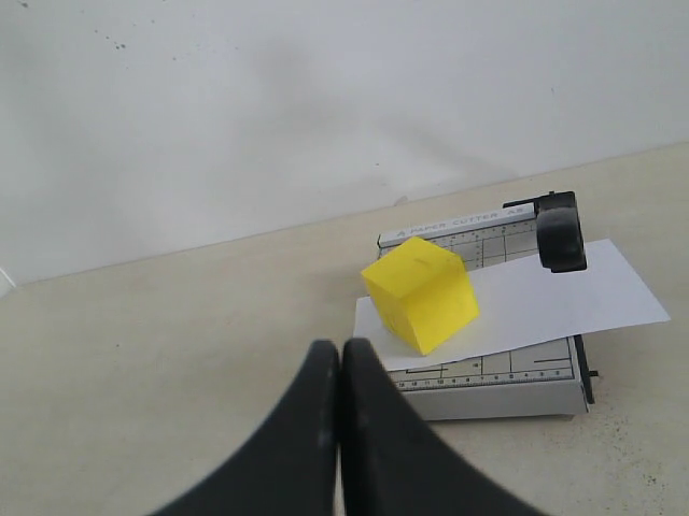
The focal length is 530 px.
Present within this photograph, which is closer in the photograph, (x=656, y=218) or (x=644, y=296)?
(x=644, y=296)

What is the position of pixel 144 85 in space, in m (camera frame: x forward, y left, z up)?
(0.722, 0.267, 0.203)

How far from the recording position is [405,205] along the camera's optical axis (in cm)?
72.4

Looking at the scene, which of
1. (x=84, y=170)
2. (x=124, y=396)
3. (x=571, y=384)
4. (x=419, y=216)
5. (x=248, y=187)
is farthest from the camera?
(x=84, y=170)

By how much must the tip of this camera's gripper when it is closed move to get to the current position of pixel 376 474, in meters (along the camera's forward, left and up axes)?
(-0.052, -0.005, 0.001)

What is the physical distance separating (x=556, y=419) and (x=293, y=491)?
0.36 metres

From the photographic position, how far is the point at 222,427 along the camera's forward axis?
49.6 cm

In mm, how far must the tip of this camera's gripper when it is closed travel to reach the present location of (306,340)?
445

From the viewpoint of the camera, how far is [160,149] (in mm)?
779

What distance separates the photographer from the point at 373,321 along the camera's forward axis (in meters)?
0.47

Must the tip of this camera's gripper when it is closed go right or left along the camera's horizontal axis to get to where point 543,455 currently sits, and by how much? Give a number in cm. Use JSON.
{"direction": "right", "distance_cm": 13.2}

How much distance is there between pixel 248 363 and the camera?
563 mm

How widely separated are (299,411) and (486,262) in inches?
16.66

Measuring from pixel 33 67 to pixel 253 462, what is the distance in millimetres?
841

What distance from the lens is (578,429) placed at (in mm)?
358

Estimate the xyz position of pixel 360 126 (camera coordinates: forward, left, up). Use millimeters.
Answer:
(679, -22, 140)

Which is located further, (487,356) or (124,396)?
(124,396)

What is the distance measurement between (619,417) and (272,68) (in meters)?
0.53

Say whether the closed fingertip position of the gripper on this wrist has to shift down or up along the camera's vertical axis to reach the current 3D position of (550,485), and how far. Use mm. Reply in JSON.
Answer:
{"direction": "down", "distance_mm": 124}

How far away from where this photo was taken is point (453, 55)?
0.60m

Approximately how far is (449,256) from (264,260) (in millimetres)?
394

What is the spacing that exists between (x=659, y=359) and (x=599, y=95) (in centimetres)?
32.5

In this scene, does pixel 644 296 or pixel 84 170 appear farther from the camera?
pixel 84 170

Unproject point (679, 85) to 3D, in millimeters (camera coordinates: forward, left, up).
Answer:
(561, -353, 158)

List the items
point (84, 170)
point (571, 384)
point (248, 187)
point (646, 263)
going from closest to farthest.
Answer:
1. point (571, 384)
2. point (646, 263)
3. point (248, 187)
4. point (84, 170)

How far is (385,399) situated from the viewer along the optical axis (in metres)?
0.09

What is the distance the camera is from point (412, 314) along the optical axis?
0.40 meters
